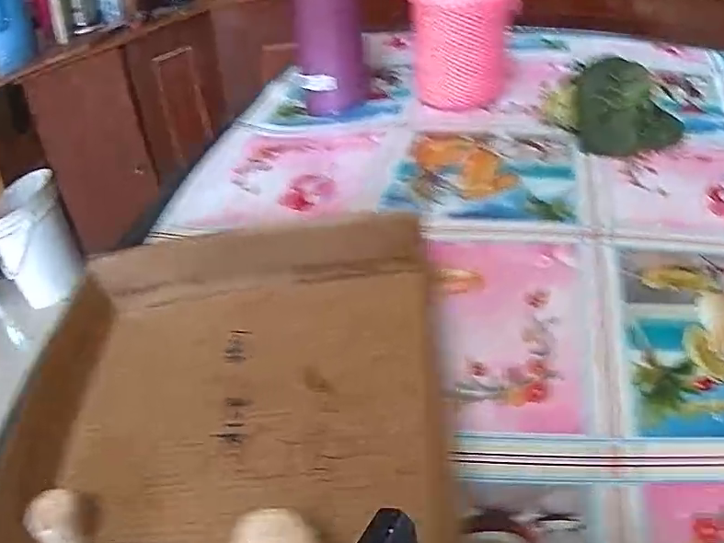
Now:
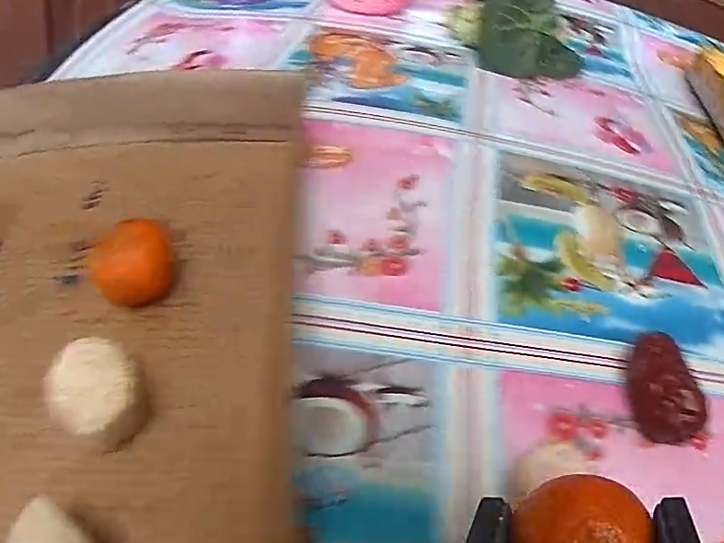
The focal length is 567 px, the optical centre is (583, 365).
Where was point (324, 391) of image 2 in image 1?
[488, 525]
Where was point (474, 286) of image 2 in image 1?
[613, 401]
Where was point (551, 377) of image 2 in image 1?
[693, 484]
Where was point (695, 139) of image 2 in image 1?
out of view
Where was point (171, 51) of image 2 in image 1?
[278, 179]
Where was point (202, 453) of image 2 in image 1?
out of view
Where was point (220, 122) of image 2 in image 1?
[344, 262]
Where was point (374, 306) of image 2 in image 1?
[524, 436]
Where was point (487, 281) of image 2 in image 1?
[625, 393]
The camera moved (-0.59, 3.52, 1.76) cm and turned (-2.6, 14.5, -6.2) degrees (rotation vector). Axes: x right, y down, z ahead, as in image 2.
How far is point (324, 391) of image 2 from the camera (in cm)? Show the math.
In image 1: (488, 525)
Lens distortion: too large to triangulate
Estimated depth ≈ 17.2 cm
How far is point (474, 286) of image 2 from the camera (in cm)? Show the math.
In image 1: (613, 401)
Lens distortion: small
Without the rotation = (613, 401) rotated by (2.6, -14.5, 6.2) degrees = (466, 371)
Parallax in y = 371 − 286 = 85 px
Pixels from centre = 371 − 365 = 6 px
Depth = (focal length × move down − pixels from centre × move ahead) / parallax = (567 × 3.52 − 6 × 1.76) / 85 = (1995.84 − 10.56) / 85 = 1985.28 / 85 = 23.4 cm
